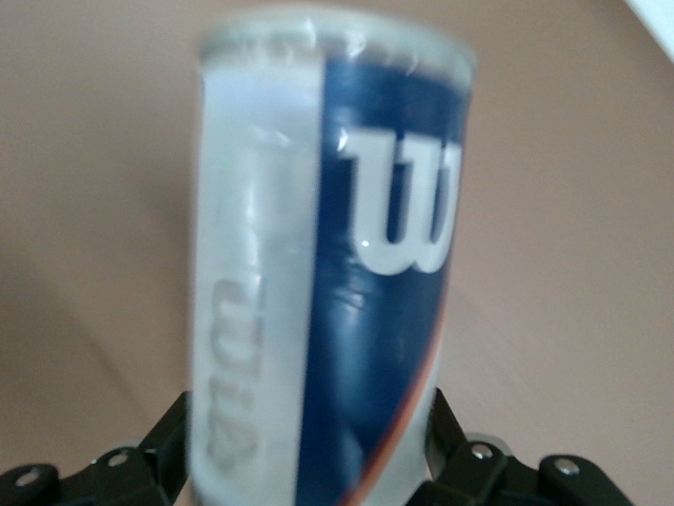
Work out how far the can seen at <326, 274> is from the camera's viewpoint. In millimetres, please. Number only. 110
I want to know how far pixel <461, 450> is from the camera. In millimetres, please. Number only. 110
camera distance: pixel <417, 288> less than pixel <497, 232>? Yes
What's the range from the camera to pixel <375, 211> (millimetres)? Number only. 110
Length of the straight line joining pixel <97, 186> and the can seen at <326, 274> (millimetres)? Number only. 251
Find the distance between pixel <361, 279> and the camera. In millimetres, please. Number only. 111
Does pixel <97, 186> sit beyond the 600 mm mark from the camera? No
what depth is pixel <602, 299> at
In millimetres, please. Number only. 283
